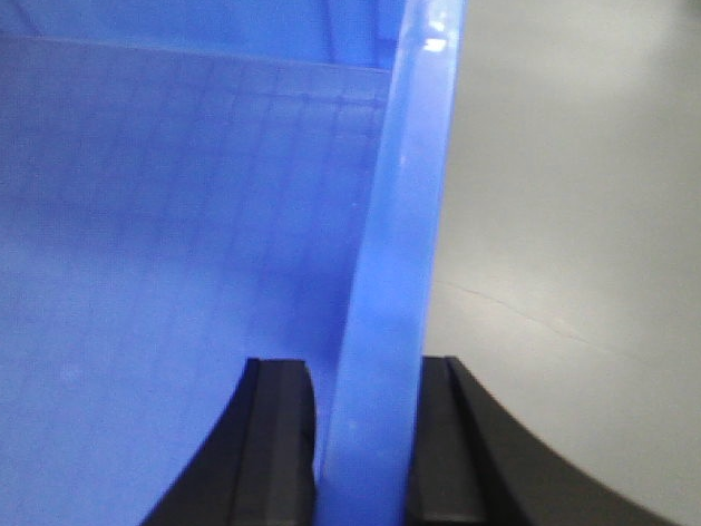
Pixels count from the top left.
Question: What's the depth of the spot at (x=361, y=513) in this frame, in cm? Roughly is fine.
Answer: 9 cm

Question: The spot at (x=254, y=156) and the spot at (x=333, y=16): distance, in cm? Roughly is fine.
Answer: 8 cm

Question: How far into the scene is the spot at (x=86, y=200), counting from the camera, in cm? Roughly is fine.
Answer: 30 cm

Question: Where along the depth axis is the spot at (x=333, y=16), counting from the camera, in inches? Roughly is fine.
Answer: 11 in

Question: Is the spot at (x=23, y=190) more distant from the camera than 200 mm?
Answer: Yep

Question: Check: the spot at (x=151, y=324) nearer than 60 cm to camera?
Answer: Yep

